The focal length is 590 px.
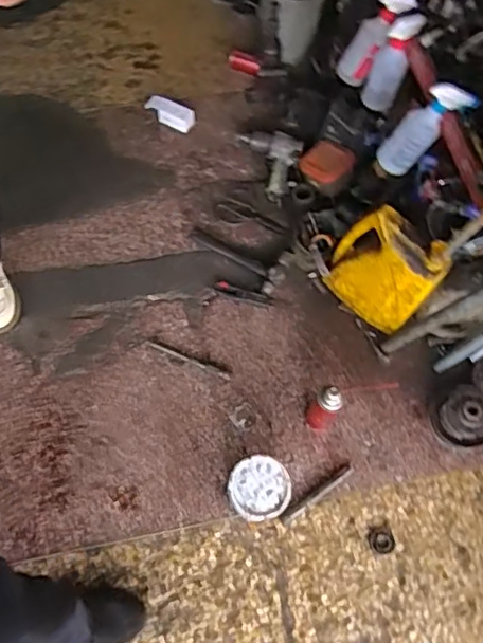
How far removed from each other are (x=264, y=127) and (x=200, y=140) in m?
0.20

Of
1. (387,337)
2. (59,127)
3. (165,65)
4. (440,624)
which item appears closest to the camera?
(440,624)

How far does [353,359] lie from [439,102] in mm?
585

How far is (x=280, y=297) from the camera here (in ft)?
4.83

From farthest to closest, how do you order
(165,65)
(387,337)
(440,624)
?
1. (165,65)
2. (387,337)
3. (440,624)

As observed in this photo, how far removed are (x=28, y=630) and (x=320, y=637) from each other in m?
0.75

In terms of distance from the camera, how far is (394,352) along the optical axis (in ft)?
4.63

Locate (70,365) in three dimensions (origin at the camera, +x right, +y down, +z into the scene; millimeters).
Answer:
(-391, 101, 1354)

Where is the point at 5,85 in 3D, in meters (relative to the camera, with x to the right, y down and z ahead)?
(-0.687, -0.689, 1.731)

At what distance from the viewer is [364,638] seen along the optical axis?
115.8 cm

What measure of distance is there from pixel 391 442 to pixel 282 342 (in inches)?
13.26

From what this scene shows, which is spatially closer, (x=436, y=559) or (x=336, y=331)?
(x=436, y=559)

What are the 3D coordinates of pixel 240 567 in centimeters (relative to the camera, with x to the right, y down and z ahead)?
(-0.1, 49.9, 119.9)

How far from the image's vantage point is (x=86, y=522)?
121.3 cm

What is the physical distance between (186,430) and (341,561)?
1.379 ft

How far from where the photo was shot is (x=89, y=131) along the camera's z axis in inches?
64.98

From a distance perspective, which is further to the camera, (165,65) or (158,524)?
(165,65)

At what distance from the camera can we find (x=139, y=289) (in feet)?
4.74

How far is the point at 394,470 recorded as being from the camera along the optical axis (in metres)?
1.30

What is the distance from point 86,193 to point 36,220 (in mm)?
145

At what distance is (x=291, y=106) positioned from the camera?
67.10 inches

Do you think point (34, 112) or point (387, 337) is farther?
point (34, 112)

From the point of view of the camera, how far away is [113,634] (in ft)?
3.55
